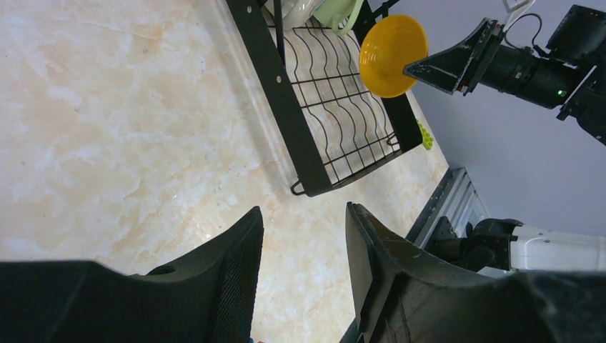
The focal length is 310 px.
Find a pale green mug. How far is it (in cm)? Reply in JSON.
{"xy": [331, 14], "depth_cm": 50.8}
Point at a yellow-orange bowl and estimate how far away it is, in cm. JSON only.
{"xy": [394, 46], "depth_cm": 48.8}
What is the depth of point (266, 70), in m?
0.391
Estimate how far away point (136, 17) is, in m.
0.346
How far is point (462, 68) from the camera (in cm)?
42.3
